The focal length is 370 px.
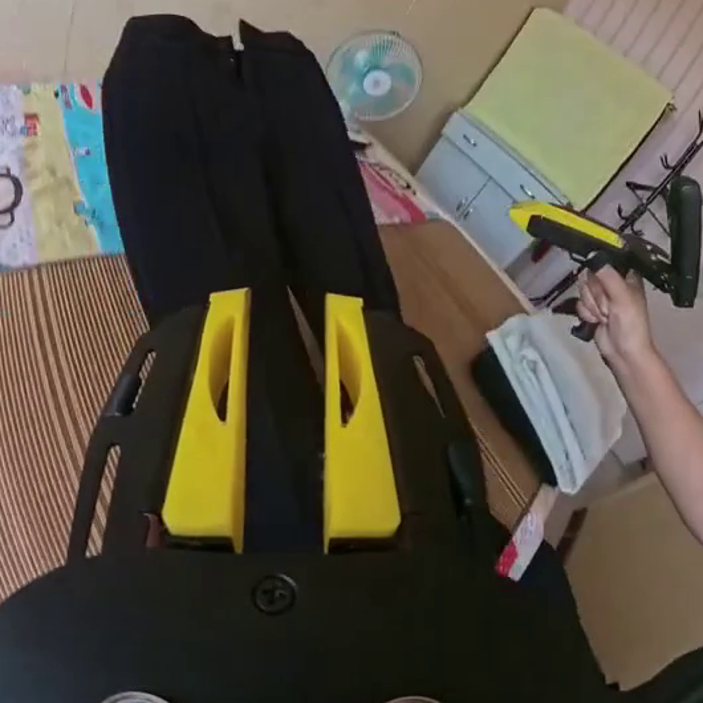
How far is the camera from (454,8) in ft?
4.816

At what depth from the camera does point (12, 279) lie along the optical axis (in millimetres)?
459

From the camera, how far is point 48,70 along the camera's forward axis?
717 mm

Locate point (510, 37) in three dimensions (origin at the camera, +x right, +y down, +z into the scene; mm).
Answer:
(1197, -2069, 1883)

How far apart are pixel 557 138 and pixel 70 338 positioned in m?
2.732

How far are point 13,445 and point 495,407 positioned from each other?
0.994 meters

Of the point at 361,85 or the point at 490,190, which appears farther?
the point at 490,190

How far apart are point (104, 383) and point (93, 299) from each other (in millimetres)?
170

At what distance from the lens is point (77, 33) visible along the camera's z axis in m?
0.686

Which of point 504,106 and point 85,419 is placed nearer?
point 85,419

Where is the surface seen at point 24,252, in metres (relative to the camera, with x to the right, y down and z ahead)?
(-0.590, -0.165, 0.492)

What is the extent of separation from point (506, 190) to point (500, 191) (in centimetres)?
3.9

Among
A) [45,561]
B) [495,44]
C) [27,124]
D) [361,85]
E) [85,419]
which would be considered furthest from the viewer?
[495,44]

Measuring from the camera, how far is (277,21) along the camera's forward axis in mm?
1092

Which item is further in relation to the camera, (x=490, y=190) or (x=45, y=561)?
(x=490, y=190)

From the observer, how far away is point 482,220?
2444mm

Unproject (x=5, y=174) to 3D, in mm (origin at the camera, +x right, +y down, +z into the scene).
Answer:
(-755, -375, 528)

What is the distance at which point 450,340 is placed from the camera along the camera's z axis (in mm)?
1017

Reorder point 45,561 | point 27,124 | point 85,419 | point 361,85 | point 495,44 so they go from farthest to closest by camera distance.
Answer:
point 495,44 → point 361,85 → point 27,124 → point 85,419 → point 45,561

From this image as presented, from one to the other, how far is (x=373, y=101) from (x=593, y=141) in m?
1.591

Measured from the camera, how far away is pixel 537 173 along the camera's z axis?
83.30 inches

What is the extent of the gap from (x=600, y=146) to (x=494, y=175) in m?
0.753

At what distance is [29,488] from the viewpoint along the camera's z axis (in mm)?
351
